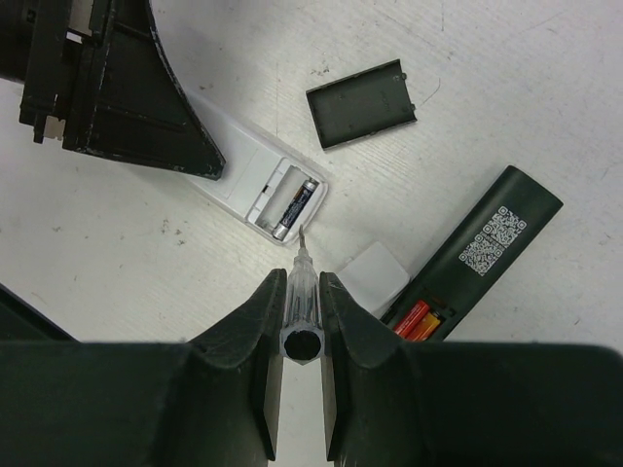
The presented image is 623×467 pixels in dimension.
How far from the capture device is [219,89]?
0.847 ft

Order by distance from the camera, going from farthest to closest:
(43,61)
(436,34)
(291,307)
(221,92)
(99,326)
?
(99,326) → (221,92) → (436,34) → (43,61) → (291,307)

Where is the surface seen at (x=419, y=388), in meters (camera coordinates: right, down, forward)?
(0.009, 0.013, 0.032)

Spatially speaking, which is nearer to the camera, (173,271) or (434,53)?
(434,53)

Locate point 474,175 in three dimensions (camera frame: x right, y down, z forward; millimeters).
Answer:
(104, -36, 240)

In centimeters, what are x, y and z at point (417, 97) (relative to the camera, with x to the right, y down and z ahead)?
(6.8, -8.5, 24.0)

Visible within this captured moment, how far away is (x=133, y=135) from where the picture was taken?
19.4 cm

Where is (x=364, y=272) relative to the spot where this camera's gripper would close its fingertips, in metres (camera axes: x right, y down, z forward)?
(0.039, 0.008, 0.103)

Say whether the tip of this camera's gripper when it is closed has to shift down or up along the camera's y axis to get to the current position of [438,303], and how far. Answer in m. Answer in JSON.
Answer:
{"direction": "down", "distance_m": 0.025}

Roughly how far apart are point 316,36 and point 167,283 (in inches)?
7.81

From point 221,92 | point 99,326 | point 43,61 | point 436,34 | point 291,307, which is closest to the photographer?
point 291,307

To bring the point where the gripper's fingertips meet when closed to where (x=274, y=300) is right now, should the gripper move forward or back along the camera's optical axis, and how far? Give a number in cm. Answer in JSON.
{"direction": "back", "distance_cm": 4.1}

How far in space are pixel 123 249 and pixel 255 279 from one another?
0.335 feet

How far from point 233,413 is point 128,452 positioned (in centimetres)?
2.8

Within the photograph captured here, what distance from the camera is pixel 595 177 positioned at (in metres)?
0.230

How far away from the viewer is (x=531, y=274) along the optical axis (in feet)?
0.789

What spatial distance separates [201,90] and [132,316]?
0.171 meters

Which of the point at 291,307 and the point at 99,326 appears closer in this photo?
the point at 291,307

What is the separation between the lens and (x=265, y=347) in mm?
76

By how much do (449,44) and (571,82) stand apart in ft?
0.249

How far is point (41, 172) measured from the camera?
0.284 m

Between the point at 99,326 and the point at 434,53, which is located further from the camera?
the point at 99,326

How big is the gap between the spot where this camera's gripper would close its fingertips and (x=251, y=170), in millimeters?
115

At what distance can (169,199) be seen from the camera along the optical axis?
27.1 cm

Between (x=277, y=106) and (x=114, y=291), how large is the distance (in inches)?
7.13

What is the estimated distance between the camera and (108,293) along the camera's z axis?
285 millimetres

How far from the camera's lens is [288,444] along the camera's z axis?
10.85 inches
